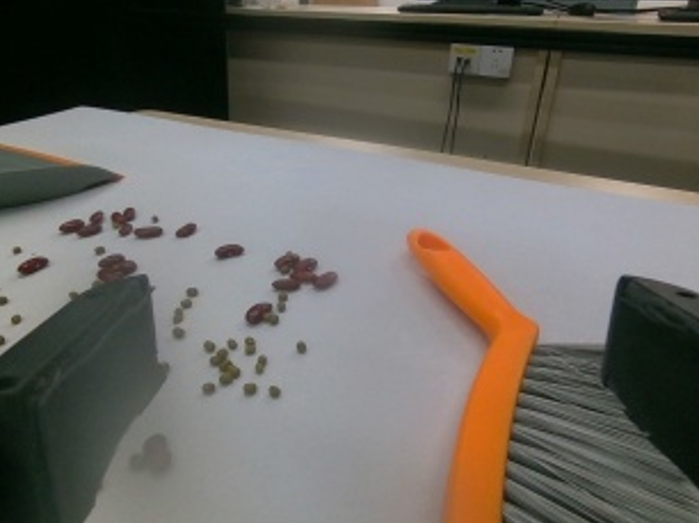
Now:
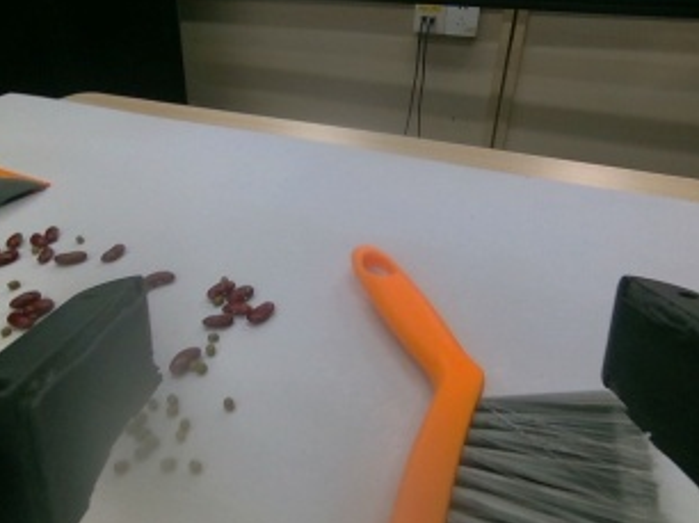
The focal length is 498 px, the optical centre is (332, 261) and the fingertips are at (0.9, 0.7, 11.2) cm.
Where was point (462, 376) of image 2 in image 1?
[517, 329]
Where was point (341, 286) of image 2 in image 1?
[398, 262]
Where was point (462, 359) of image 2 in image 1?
[517, 317]
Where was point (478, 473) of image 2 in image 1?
[539, 399]
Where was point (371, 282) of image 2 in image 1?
[427, 256]
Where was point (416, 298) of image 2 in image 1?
[472, 266]
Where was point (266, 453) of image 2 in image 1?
[337, 385]
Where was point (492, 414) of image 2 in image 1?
[548, 356]
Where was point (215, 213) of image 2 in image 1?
[277, 203]
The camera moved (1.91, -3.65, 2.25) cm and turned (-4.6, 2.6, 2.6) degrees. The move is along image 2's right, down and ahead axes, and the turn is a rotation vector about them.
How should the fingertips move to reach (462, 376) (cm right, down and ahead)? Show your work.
In image 1: (517, 329)
Lens distortion: small
Corrected for the turn = (517, 329) rotated by (4.6, -2.6, -2.6) degrees = (492, 280)
Shift in y = 280 - 376 = -96 px
Pixels from centre = 280 - 261 = 19 px
Depth = (focal length · move down - pixels from centre · move ahead) / shift = (498 · (-3.65) - 19 · 2.25) / (-96) = (-1817.7 - 42.75) / (-96) = -1860.45 / (-96) = 19.4 cm
Right of the camera = (x - centre x) · depth / focal length = (462 - 332) · 19.4 / 498 = 5.1 cm
Down from the camera = (y - centre y) · depth / focal length = (376 - 261) · 19.4 / 498 = 4.5 cm
From the fingertips = (right, down, depth) - fingertips = (5.1, 4.5, 19.4) - (0.9, 0.7, 11.2) = (4.2, 3.8, 8.2) cm
If I closed now, would that point be between the fingertips? no
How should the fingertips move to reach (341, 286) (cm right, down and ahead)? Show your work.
In image 1: (398, 262)
Lens distortion: small
Corrected for the turn = (398, 262) rotated by (4.6, -2.6, -2.6) degrees = (374, 220)
Shift in y = 220 - 286 = -66 px
Pixels from centre = 220 - 261 = -41 px
Depth = (focal length · move down - pixels from centre · move ahead) / shift = (498 · (-3.65) - (-41) · 2.25) / (-66) = (-1817.7 - (-92.25)) / (-66) = -1725.45 / (-66) = 26.1 cm
Right of the camera = (x - centre x) · depth / focal length = (341 - 332) · 26.1 / 498 = 0.5 cm
Down from the camera = (y - centre y) · depth / focal length = (286 - 261) · 26.1 / 498 = 1.3 cm
From the fingertips = (right, down, depth) - fingertips = (0.5, 1.3, 26.1) - (0.9, 0.7, 11.2) = (-0.4, 0.6, 14.9) cm
If I closed now, would that point be between the fingertips? no
